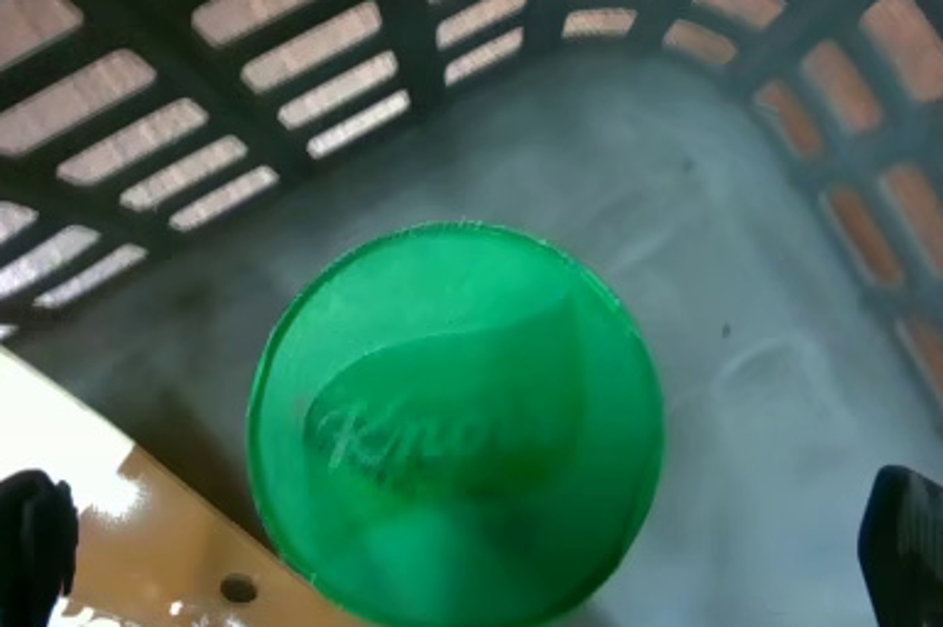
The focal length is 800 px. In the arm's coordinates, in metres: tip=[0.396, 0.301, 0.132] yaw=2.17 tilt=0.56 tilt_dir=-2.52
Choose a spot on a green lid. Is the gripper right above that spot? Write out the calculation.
Green lid: at (456, 442)
Going straight down, the gripper lands at: (461, 468)
Gap right in the picture ≈ -0.001 m
Gap up in the picture ≈ 0.004 m
Picture right, in the arm's axes = (cos(yaw), sin(yaw)) = (cos(2.17), sin(2.17)) = (-0.564, 0.826)
Picture up, in the arm's axes = (-sin(yaw), cos(yaw)) = (-0.826, -0.564)
Move = gap right × picture right + gap up × picture up = -0.001 × (-0.564, 0.826) + 0.004 × (-0.826, -0.564) = (-0.003, -0.003) m
New position = tip + move = (0.396, 0.301) + (-0.003, -0.003) = (0.393, 0.298) m
Length of the move = √((-0.003)² + (-0.003)²) = 0.004 m
Lined up (within 0.02 m)? 0.004 < 0.02, so yes
